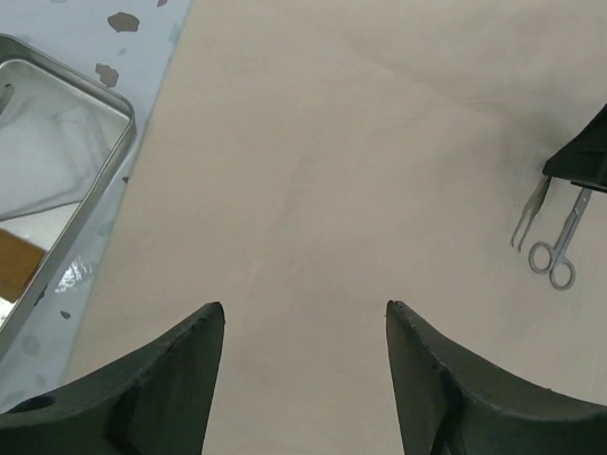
> Find the depth of the point at column 318, row 368. I need it in millimetres. Format: JSON
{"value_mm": 308}
> Find the depth of the point at column 544, row 335. I need it in millimetres. Format: JSON
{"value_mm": 368}
> Find the depth of the point at column 289, row 333. I need it in millimetres. Format: JSON
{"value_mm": 305}
